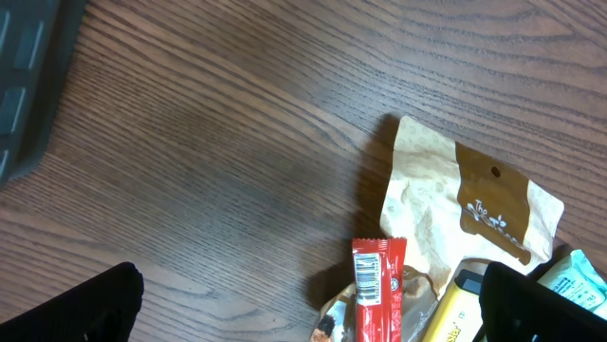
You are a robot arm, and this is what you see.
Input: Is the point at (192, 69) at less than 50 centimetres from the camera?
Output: Yes.
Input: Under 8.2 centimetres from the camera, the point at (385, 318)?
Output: No.
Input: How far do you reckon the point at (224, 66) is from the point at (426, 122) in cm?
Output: 14.4
